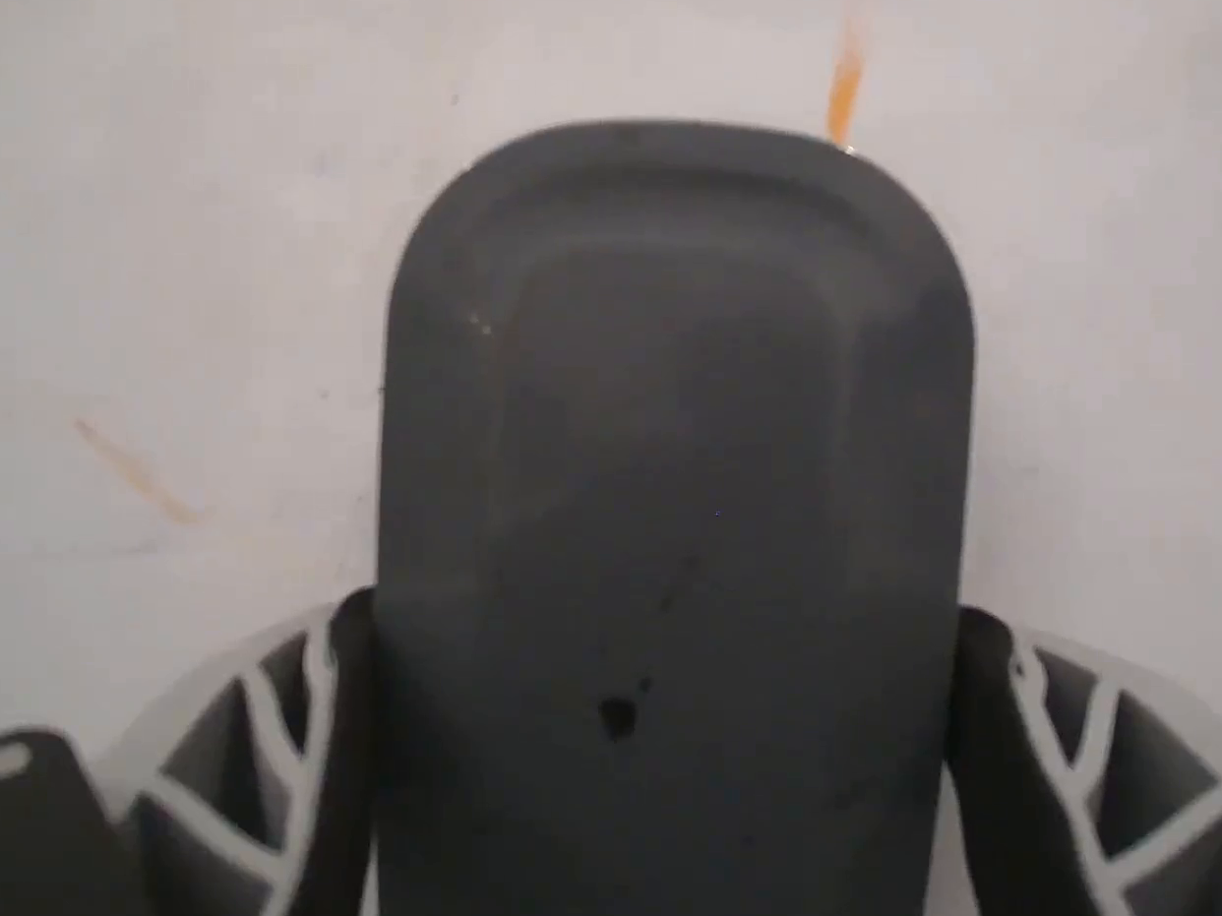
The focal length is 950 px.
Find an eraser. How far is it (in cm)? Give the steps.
Pixel: (670, 597)
Endpoints: (374, 646), (950, 684)
Span in pixels = √((950 − 374)² + (684 − 646)²) = 577 px
Physical span ≈ 5.9 cm
Distance = focal length × physical span / span in pixels = 950 × 5.9 / 577 = 9.7 cm
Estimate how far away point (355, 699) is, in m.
0.09
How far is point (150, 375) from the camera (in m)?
0.12
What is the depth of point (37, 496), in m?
0.12
